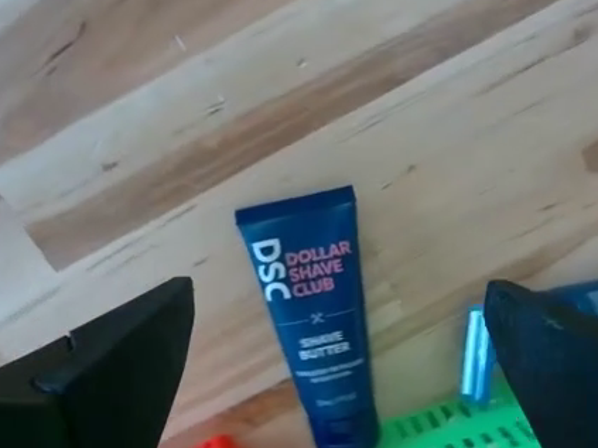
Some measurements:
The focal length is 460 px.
What's the depth to point <214, 171>? In millimeters, please. A rough figure will do. 172 millimetres.
What's the depth to the dark blue tube at <314, 317>? In millimeters, please. A rough figure will do. 171 millimetres.
What's the depth to point <540, 308>? In millimeters, please. A rough figure will do. 84 millimetres.
